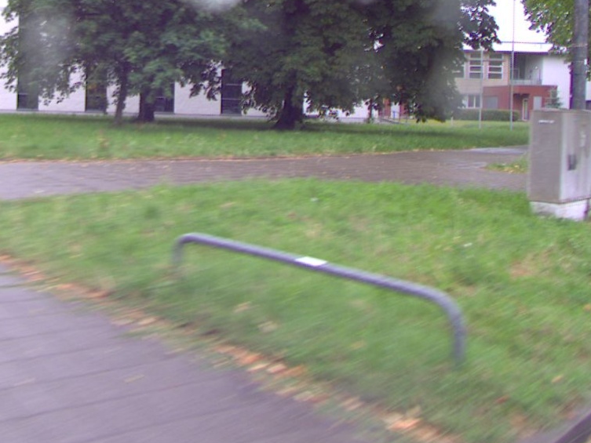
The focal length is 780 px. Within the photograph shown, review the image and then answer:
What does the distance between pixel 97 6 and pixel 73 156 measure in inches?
314

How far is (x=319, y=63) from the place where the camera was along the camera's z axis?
24729mm

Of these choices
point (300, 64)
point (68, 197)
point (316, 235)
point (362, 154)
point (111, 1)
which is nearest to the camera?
point (316, 235)

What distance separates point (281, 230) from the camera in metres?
7.44

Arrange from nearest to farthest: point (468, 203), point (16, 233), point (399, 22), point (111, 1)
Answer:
point (16, 233), point (468, 203), point (111, 1), point (399, 22)

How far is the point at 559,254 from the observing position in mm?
7344

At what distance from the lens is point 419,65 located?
2817 cm

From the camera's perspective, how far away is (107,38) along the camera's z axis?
764 inches

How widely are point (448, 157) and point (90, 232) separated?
12.8 meters

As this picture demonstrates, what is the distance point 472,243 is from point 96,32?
1459 cm

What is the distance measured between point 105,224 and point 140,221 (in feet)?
1.50

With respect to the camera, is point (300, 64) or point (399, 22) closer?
point (300, 64)

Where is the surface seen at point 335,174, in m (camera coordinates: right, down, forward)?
(0.60, -0.72, 12.80)

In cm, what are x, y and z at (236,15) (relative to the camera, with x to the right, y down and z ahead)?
(-153, -537, 2098)

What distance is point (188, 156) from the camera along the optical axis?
1419 cm

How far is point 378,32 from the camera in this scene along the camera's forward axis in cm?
2792

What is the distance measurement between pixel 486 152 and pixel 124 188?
13.5 metres

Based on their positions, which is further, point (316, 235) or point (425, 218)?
point (425, 218)

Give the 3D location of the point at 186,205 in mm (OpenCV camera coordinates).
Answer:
(-1136, -140, 8209)

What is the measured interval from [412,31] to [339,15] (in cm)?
225

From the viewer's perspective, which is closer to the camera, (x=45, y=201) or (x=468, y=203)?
(x=45, y=201)

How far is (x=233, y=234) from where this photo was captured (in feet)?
22.9

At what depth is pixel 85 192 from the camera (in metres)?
8.22
